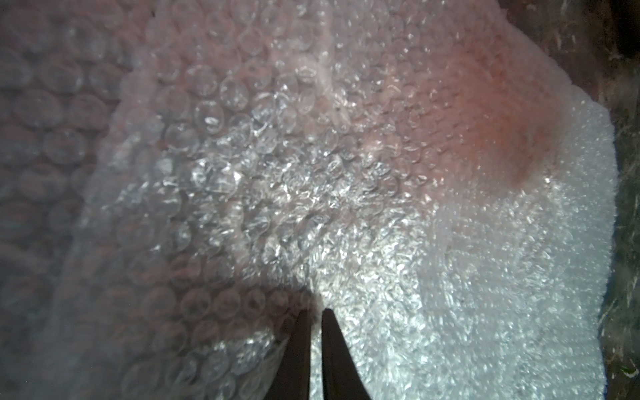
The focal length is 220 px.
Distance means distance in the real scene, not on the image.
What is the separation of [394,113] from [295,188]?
0.07 m

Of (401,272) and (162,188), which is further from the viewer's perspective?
(401,272)

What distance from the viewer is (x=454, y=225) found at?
0.14 meters

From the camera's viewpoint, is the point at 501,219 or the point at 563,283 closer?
the point at 501,219

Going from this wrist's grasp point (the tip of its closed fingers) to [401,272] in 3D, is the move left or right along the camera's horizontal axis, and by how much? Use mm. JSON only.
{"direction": "right", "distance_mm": 46}

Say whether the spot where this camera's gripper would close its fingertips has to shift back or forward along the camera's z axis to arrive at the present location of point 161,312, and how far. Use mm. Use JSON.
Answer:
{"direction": "back", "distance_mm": 20}

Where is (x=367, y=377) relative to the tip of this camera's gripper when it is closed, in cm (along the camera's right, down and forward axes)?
(2.6, 3.5, 1.6)

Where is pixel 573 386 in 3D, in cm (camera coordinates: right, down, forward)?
(23.5, 16.4, 20.4)

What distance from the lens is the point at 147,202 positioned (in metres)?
0.07

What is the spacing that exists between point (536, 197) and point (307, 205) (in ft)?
0.64

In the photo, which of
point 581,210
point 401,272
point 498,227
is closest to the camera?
point 401,272

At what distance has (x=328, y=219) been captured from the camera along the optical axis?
102 mm

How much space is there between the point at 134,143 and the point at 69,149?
0.02 meters

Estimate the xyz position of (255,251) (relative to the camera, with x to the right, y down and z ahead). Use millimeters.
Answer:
(-23, 21, 89)

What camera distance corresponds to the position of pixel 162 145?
76 mm

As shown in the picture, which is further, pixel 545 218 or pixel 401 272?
pixel 545 218

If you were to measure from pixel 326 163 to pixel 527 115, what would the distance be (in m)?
0.18

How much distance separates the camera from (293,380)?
2.40 inches

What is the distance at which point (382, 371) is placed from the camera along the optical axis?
11.5 centimetres

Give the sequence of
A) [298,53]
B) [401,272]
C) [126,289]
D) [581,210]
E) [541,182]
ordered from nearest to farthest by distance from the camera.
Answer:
[126,289], [298,53], [401,272], [541,182], [581,210]

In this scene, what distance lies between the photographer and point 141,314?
73 millimetres

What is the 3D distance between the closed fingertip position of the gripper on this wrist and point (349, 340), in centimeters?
2.5

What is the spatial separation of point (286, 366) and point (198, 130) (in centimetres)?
7.7

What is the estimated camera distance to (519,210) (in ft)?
0.55

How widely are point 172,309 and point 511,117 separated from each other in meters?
0.23

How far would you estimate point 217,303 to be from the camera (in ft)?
0.27

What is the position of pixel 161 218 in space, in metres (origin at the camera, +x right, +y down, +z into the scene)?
(-0.051, 0.008, 0.076)
